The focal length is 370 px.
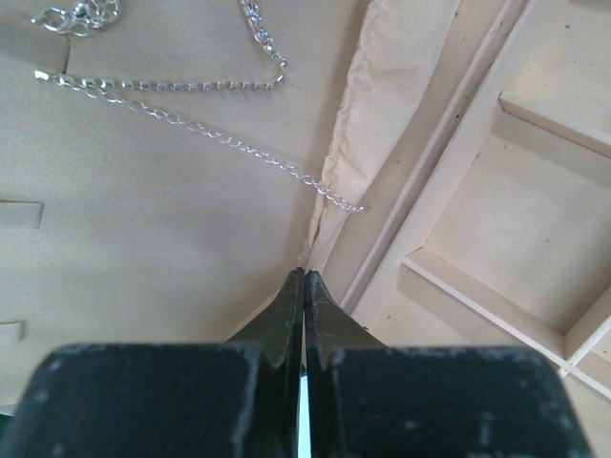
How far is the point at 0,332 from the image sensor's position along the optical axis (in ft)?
0.334

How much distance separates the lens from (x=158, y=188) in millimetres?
107

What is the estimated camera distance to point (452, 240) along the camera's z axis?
0.196 meters

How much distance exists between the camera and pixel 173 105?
0.097m

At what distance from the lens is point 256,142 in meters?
0.117

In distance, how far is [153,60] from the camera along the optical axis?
92mm

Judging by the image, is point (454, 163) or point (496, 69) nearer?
point (496, 69)

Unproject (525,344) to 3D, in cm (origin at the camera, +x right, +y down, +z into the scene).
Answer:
(10.0, 5.2, 17.0)

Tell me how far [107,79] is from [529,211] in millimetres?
178

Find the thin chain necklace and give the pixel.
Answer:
[220, 136]

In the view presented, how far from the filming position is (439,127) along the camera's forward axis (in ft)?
0.469

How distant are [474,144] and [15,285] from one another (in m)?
0.177

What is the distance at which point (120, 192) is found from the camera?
101mm

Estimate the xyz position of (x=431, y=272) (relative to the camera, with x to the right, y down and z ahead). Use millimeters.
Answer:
(61, 20, 186)

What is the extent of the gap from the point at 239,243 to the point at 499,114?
134mm

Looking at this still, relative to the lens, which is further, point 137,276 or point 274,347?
point 137,276

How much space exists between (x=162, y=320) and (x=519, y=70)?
0.572 feet

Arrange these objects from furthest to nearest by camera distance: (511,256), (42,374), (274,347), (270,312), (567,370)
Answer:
1. (511,256)
2. (567,370)
3. (270,312)
4. (274,347)
5. (42,374)

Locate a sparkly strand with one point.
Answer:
[162,85]
